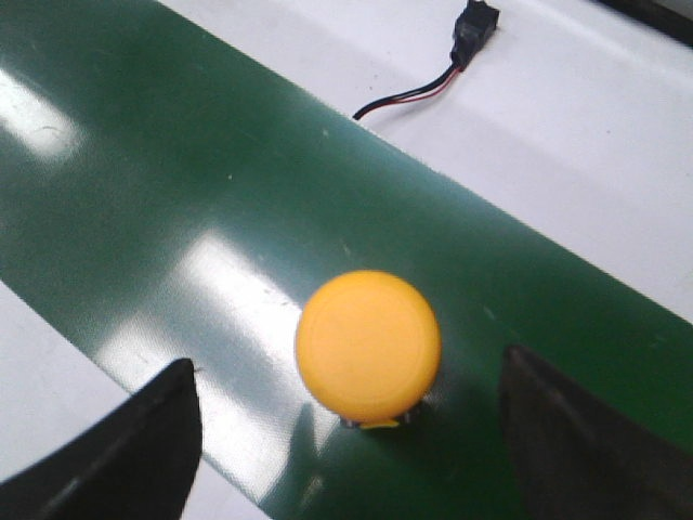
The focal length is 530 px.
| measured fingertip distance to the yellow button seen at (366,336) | 16 mm |
